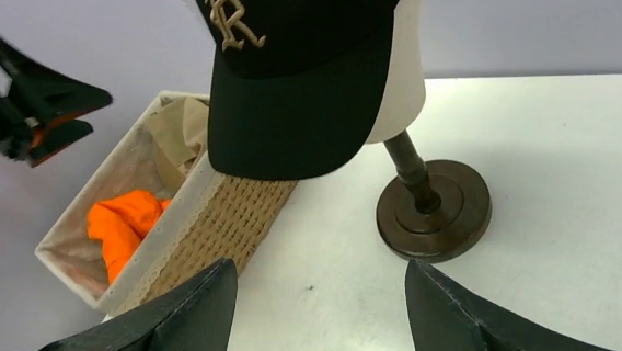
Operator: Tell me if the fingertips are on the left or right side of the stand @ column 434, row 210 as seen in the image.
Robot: left
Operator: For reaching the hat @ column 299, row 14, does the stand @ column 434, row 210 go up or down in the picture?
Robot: up
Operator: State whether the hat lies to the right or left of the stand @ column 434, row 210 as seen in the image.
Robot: left
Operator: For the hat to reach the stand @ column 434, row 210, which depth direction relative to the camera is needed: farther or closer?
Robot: farther
